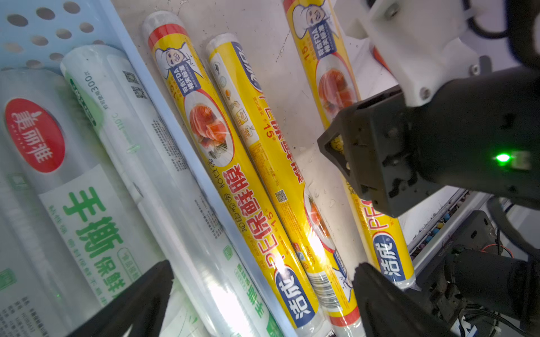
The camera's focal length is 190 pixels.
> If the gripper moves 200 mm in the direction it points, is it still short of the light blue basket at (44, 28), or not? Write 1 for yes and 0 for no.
0
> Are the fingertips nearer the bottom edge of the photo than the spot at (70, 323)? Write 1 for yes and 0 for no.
0.
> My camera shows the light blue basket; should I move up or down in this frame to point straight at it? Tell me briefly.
Up, toward the light blue basket.
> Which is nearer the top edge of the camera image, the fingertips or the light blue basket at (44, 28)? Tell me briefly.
The light blue basket at (44, 28) is nearer the top of the camera image than the fingertips.
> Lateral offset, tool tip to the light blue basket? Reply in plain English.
149 mm to the left to line up with the light blue basket.
